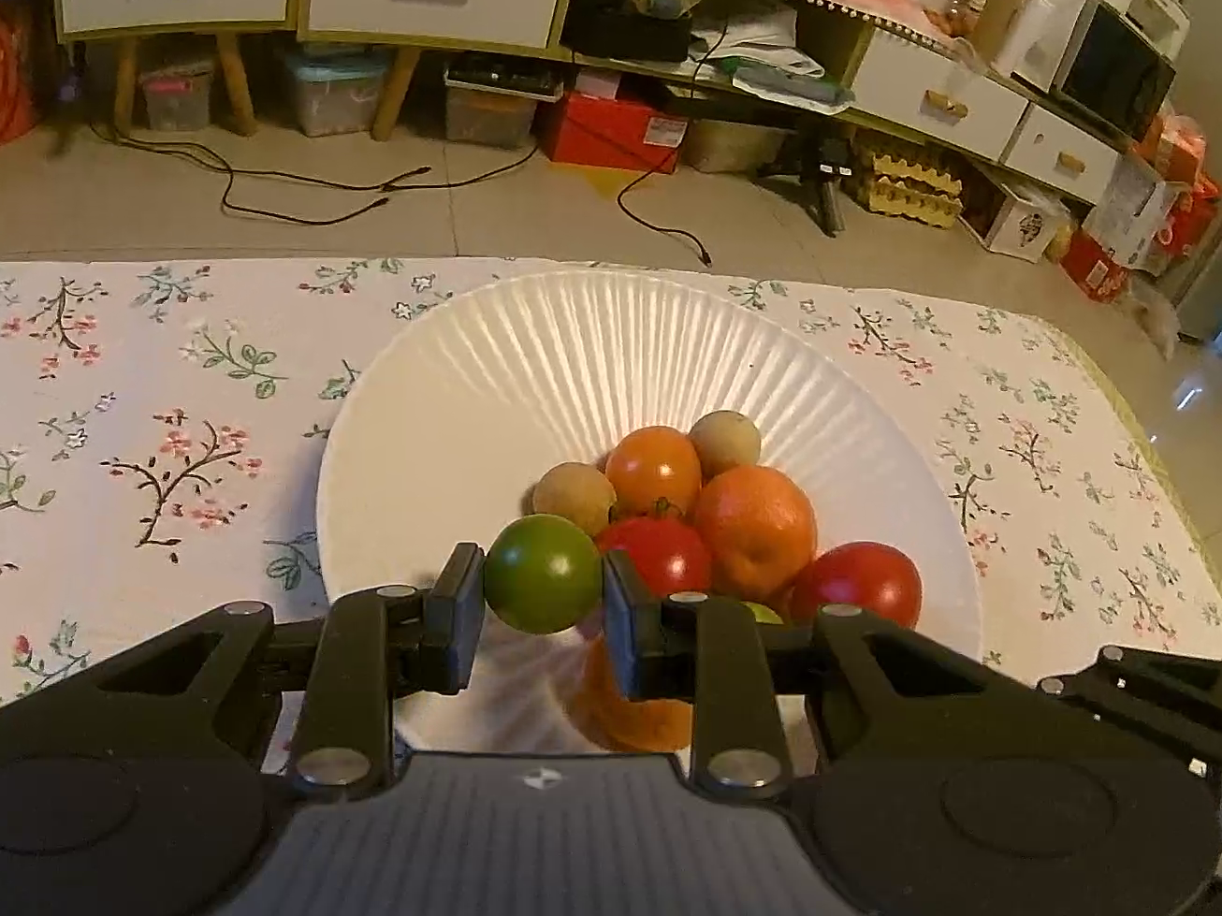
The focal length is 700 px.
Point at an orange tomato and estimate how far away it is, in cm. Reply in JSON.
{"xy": [652, 471], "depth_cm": 21.1}
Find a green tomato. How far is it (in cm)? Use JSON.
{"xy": [543, 567], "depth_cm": 14.0}
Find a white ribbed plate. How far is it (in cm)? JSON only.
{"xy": [516, 377], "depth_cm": 23.1}
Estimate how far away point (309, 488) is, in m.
0.216
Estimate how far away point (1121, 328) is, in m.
1.333
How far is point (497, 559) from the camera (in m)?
0.144
